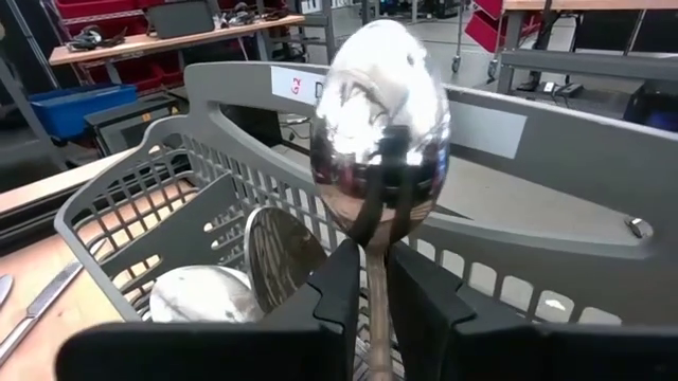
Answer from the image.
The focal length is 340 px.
(1) Does the spot at pixel (532,35) or the spot at pixel (631,300) sit farther from the camera?
Solution: The spot at pixel (532,35).
(2) What distance is the spot at pixel (506,109) from the camera at, in cm?
Solution: 9.7 cm.
(3) From the camera, how far is the spot at pixel (655,31), in cm?
Solution: 308.0 cm.
(4) If I'm looking through this camera, how far away is the spot at pixel (595,78), in cm?
Solution: 213.4 cm.
